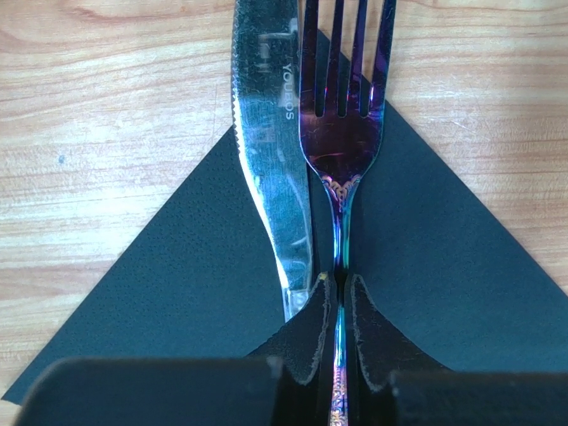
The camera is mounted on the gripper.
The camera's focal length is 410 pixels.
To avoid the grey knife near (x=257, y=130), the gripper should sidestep right.
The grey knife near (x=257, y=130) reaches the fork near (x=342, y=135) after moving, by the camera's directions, 0.027 meters to the right, 0.001 meters down and 0.000 meters forward.
